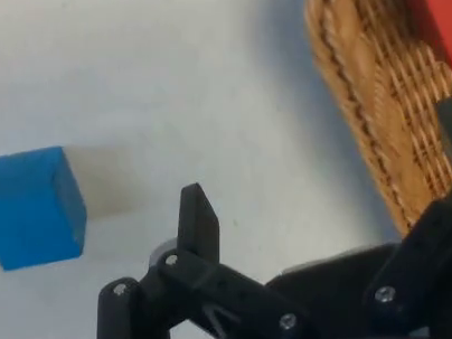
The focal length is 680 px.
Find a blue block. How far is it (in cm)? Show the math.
Location: (27, 208)
Edge pixels: (16, 153), (38, 263)
Apparent size = √((38 − 16)² + (263 − 153)²) = 112 px
True size ≈ 6.7 cm
Depth = focal length × true size ÷ apparent size = 680 × 6.7 ÷ 112 = 40.7 cm
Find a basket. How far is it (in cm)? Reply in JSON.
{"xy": [385, 79], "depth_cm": 38.2}
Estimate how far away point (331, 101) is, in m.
0.40
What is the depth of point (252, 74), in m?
0.39
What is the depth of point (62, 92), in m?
0.39
